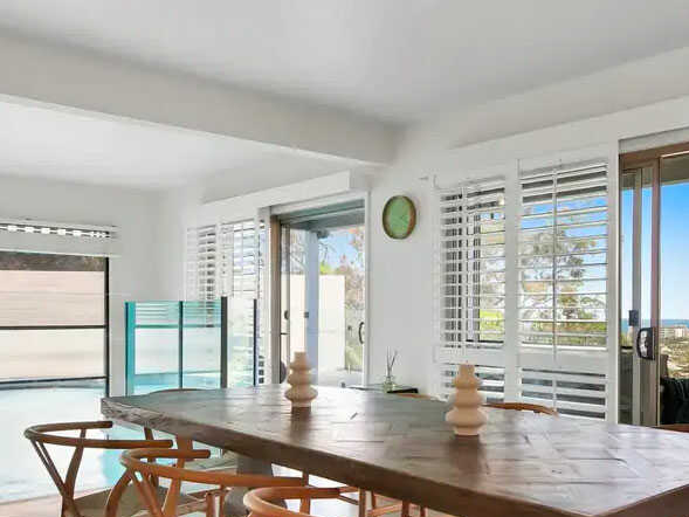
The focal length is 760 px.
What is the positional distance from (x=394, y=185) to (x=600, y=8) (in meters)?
2.28

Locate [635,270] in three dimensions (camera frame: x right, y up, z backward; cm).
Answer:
(149, -6, -370)

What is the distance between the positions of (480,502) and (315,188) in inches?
175

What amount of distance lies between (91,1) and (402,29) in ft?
4.17

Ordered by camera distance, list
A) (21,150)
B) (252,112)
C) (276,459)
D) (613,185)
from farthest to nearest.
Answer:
1. (21,150)
2. (252,112)
3. (613,185)
4. (276,459)

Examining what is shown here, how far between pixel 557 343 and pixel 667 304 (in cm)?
321

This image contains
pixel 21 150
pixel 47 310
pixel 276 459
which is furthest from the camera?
pixel 47 310

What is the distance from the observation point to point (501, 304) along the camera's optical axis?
14.2 feet

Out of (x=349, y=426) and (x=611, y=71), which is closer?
(x=349, y=426)

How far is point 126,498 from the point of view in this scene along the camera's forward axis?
274 cm

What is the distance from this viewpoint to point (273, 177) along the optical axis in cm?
646

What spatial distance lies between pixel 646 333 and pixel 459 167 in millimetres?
1564

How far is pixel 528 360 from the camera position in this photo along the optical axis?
414 centimetres

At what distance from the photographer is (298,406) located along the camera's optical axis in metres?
2.81

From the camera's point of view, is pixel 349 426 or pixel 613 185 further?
pixel 613 185

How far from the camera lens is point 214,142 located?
5.59 metres

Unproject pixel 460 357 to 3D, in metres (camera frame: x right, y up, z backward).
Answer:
(0.72, -0.61, -4.57)

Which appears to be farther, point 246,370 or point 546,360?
point 246,370

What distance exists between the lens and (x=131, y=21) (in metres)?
3.56

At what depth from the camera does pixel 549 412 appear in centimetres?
301

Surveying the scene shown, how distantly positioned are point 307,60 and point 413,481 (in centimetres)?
280

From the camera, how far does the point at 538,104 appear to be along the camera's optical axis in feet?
13.9

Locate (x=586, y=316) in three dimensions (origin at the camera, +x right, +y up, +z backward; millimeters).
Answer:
(1274, -303, -3818)
